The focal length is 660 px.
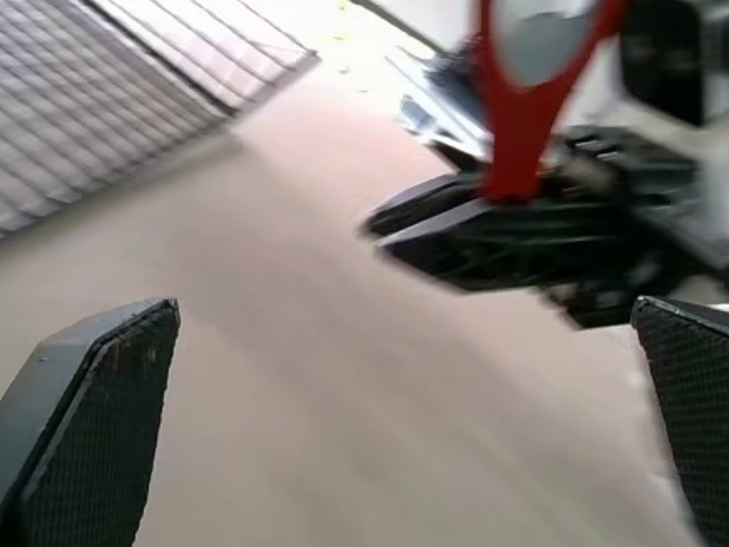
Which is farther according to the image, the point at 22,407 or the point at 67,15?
the point at 67,15

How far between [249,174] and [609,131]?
0.147 meters

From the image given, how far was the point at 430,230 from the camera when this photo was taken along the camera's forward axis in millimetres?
194

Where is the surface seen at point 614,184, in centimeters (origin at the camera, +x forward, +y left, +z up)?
(20.8, -7.7, 2.7)

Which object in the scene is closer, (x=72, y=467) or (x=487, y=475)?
(x=72, y=467)

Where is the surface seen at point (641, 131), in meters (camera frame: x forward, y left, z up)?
(0.215, -0.088, 0.045)

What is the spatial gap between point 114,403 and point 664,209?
17.1cm

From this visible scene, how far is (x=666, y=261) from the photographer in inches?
8.05

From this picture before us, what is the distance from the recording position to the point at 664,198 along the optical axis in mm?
199

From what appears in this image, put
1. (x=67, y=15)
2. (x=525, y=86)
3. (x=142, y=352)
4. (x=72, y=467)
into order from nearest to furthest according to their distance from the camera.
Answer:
(x=72, y=467) → (x=142, y=352) → (x=525, y=86) → (x=67, y=15)

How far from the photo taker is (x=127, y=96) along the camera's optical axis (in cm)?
26.9

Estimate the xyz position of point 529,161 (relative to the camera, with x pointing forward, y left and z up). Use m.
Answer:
(0.192, -0.047, 0.032)

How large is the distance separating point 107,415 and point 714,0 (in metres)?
0.175

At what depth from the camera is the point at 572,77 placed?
0.178 metres

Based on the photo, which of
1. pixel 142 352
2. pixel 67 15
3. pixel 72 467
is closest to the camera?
pixel 72 467

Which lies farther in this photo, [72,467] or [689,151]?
[689,151]

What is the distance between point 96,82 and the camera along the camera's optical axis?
0.260 meters

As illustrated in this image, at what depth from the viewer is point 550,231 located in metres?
0.198

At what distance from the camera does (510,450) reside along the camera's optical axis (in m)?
0.242

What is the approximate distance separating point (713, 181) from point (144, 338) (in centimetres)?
16.7

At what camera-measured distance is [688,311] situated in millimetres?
90

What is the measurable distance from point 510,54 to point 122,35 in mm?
215

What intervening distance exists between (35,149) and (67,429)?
160 mm
